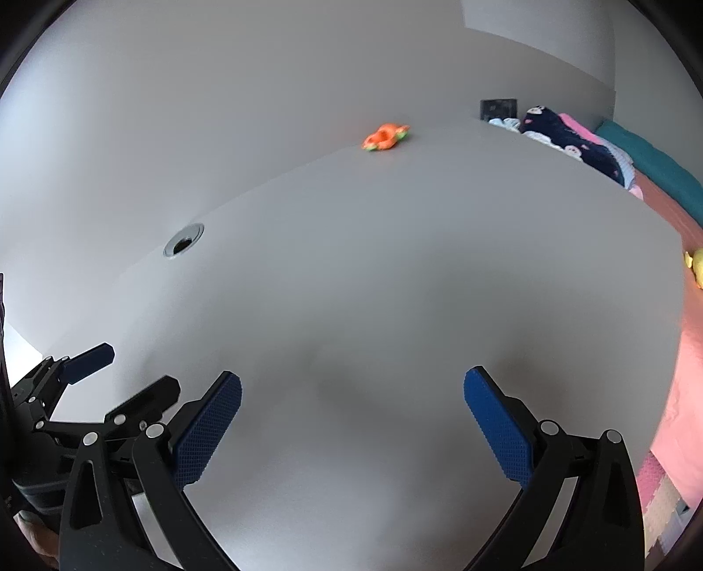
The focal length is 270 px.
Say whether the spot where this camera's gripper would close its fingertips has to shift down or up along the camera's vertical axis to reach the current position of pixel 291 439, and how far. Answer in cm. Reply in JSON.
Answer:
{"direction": "down", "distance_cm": 3.9}

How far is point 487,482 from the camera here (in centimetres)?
9.4

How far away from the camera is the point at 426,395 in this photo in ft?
0.428

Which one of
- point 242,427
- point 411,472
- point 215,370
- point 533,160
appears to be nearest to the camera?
point 411,472

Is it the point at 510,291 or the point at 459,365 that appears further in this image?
the point at 510,291

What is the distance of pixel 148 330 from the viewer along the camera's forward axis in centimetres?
19.6

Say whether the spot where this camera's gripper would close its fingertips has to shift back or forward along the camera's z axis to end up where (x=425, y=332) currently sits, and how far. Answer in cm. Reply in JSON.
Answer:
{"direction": "forward", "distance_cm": 2.5}

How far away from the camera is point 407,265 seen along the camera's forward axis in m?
0.190

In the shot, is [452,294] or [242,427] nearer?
[242,427]

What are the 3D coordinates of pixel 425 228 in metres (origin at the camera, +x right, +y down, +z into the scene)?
(0.061, -0.057, 0.214)

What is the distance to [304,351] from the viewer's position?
0.160m

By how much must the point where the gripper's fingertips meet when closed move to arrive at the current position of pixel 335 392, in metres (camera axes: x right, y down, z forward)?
(-0.010, 0.016, 0.010)

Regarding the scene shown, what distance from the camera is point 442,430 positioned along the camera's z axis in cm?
11.7

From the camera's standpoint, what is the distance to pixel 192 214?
309 millimetres

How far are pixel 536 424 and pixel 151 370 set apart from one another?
9.57 inches

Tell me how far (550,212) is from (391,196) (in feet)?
0.550

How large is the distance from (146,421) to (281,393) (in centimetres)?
7.8

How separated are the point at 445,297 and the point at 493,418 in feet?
0.328

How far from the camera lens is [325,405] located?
5.35 inches

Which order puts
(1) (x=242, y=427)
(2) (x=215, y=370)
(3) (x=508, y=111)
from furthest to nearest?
(3) (x=508, y=111)
(2) (x=215, y=370)
(1) (x=242, y=427)

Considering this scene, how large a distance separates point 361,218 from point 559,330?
18.4 cm

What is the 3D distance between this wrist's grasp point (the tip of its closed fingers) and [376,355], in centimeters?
2.5

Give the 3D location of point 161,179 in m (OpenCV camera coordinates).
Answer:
(-0.242, -0.149, 0.257)

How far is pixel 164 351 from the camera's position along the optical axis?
0.582 ft

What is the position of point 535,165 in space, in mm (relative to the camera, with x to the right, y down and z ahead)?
(255, -182, 278)

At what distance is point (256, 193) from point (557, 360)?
35.2 centimetres

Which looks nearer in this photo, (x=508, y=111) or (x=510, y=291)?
(x=510, y=291)
